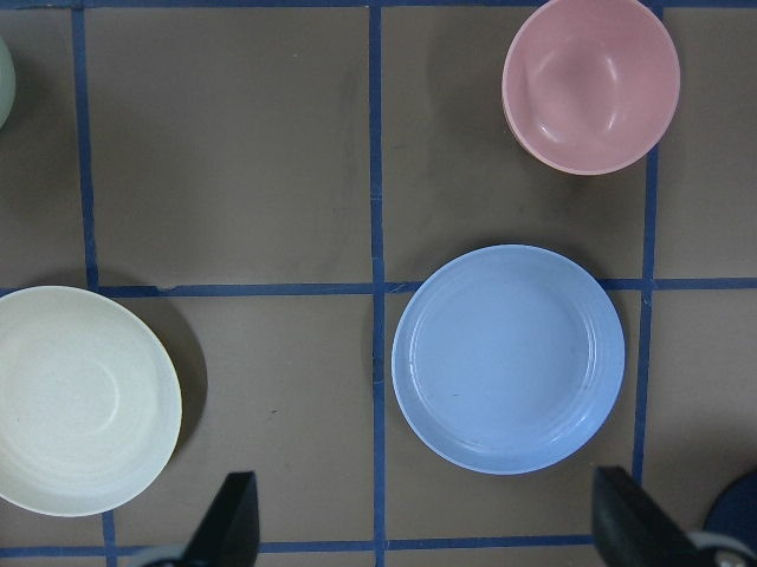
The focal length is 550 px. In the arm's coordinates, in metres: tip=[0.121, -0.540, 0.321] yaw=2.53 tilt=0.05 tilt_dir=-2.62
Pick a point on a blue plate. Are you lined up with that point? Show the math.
Blue plate: at (509, 358)
Where the gripper would land: (389, 329)
Offset right in the picture ≈ 0.107 m
Offset up in the picture ≈ -0.029 m
Picture right, in the arm's axes = (cos(yaw), sin(yaw)) = (cos(2.53), sin(2.53)) = (-0.819, 0.574)
Picture up, in the arm's axes = (-sin(yaw), cos(yaw)) = (-0.574, -0.819)
Move = offset right × picture right + offset up × picture up = 0.107 × (-0.819, 0.574) + (-0.029) × (-0.574, -0.819) = (-0.071, 0.085) m
Target = tip + move = (0.121, -0.540) + (-0.071, 0.085) = (0.050, -0.455) m
Length of the move = √((-0.071)² + 0.085²) = 0.111 m
Lined up (within 0.02 m)? 0.111 ≥ 0.02, so no
